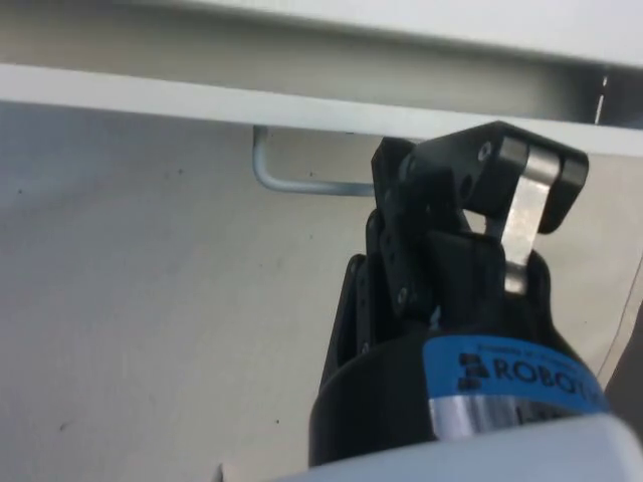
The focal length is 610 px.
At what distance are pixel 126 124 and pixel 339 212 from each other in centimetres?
20.3

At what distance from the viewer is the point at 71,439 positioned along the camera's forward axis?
0.58 m

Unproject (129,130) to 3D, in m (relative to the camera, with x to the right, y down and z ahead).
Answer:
(-0.164, -0.103, 0.519)

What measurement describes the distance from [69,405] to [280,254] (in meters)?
0.24

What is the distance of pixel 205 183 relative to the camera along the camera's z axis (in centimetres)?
54.4

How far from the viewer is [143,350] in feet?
1.87

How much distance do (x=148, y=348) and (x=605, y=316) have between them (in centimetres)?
48.6

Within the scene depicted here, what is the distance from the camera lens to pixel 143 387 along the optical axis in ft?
1.90

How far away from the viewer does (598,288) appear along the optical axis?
66.6 cm

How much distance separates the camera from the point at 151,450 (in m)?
0.60

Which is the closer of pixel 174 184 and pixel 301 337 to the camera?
pixel 174 184

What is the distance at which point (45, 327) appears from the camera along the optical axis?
54.6cm

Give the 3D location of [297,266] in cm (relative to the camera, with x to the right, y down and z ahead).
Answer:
(-2.5, 1.4, 58.2)

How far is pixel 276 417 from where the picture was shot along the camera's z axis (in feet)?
2.02

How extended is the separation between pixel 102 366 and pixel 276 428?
18.0cm

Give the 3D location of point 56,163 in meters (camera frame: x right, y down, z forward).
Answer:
(-0.223, -0.074, 0.514)

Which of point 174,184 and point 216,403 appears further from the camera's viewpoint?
point 216,403

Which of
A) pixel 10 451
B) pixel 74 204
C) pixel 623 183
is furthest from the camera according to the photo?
pixel 623 183

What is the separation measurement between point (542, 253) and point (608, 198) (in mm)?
88

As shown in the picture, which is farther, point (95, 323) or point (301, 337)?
point (301, 337)

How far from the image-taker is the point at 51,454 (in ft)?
1.89

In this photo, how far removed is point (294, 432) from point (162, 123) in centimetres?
33.0

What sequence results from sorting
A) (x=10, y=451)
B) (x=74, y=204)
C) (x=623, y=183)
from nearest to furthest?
(x=74, y=204)
(x=10, y=451)
(x=623, y=183)
